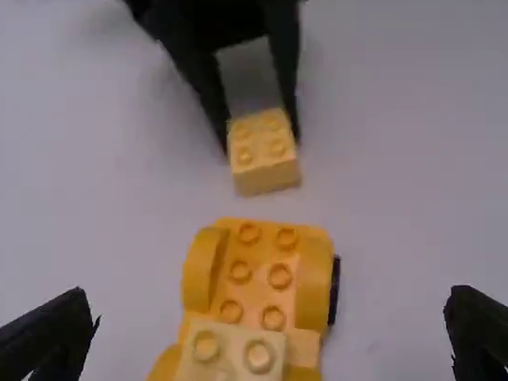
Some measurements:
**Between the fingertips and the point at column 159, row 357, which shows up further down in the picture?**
In the picture, the point at column 159, row 357 appears further down.

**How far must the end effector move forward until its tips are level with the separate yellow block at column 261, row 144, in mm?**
101 millimeters in the pointing direction.

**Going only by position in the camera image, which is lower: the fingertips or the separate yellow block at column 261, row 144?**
The fingertips are lower in the camera image.

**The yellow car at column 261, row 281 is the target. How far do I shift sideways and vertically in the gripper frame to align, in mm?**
The gripper should go 3 millimeters left and 27 millimeters down.

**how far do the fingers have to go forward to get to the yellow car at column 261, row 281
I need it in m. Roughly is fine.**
0.04 meters along the approach axis.

